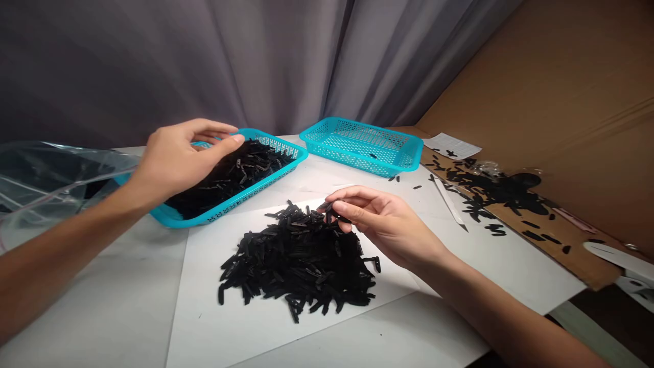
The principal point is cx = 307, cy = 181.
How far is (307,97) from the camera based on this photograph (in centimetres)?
39.1

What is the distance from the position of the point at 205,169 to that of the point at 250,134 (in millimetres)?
275

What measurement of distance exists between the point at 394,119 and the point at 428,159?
0.24 metres

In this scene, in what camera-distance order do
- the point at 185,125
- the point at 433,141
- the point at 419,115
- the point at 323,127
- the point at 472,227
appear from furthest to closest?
the point at 419,115 → the point at 433,141 → the point at 323,127 → the point at 472,227 → the point at 185,125

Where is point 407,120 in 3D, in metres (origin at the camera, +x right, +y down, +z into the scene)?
(0.370, -0.297, 0.589)

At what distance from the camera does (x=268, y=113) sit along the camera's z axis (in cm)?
46.1

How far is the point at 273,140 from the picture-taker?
378 millimetres

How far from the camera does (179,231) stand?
0.828 ft

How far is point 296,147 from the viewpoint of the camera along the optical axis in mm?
346

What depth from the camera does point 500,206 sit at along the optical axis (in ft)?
1.09

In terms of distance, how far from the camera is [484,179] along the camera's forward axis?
1.267 ft

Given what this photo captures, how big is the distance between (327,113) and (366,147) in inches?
6.80

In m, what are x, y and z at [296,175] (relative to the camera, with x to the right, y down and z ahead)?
(-0.026, -0.015, 0.365)

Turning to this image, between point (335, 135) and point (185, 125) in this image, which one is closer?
point (185, 125)

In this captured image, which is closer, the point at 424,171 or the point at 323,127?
the point at 424,171

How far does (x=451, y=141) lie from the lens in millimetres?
495

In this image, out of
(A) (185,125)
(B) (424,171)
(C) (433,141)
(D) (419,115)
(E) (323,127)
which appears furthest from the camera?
(D) (419,115)

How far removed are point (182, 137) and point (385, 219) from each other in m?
0.23

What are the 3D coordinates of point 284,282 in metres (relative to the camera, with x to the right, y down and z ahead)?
(-0.027, 0.166, 0.194)

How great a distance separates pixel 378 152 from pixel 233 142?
1.307ft

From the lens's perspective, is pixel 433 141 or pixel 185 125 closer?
pixel 185 125

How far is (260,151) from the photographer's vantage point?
35.6cm

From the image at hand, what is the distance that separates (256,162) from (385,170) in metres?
0.29
